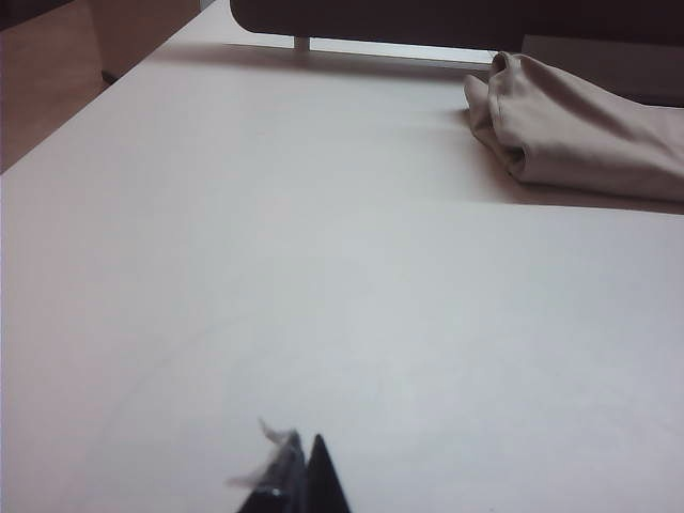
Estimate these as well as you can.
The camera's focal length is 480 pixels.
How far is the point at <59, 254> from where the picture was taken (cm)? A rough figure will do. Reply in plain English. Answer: In camera coordinates, the point at <59, 254> has a depth of 32 centimetres.
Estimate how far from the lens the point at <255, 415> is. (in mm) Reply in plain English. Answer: From the lens, the point at <255, 415> is about 235 millimetres away.
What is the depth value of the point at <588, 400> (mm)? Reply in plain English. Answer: Looking through the camera, the point at <588, 400> is about 253 millimetres away.
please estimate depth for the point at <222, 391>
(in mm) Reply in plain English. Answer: In camera coordinates, the point at <222, 391> has a depth of 244 millimetres.
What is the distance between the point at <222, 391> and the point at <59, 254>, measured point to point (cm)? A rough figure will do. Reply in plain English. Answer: In the real scene, the point at <222, 391> and the point at <59, 254> are separated by 17 centimetres, point to point.
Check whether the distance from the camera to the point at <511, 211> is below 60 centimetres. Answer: Yes.
